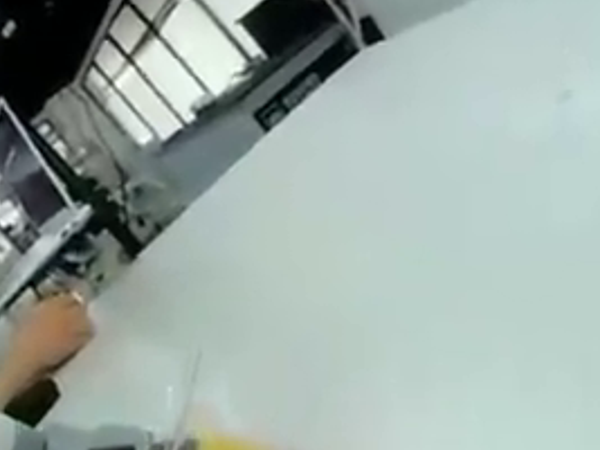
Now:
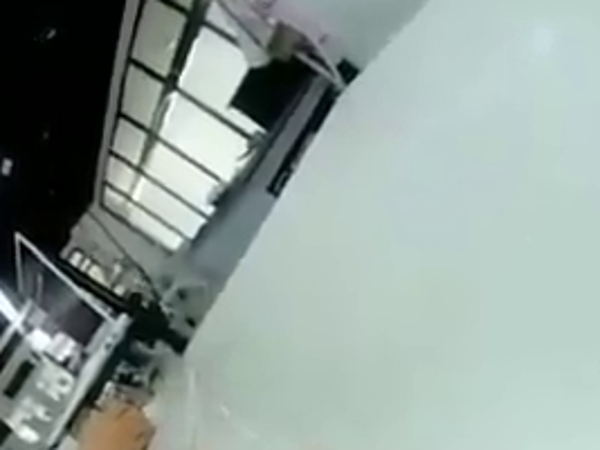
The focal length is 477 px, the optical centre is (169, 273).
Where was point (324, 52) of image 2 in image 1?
[352, 4]
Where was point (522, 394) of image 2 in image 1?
[505, 442]
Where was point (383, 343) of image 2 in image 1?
[365, 328]
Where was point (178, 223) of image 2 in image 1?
[153, 121]
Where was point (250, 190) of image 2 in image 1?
[237, 111]
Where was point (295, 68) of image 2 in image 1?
[317, 9]
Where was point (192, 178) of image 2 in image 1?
[180, 82]
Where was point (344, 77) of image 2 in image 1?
[366, 34]
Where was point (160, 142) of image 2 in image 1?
[158, 39]
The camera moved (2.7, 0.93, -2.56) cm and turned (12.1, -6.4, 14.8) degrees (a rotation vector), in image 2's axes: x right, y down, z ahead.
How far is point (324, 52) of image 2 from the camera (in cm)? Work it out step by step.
Same point in image 1: (352, 4)
Lens distortion: too large to triangulate
Depth by eye ≈ 245.1 cm
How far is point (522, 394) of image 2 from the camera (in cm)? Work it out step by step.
Same point in image 1: (505, 442)
Lens distortion: too large to triangulate
Depth by eye ≈ 13.8 cm
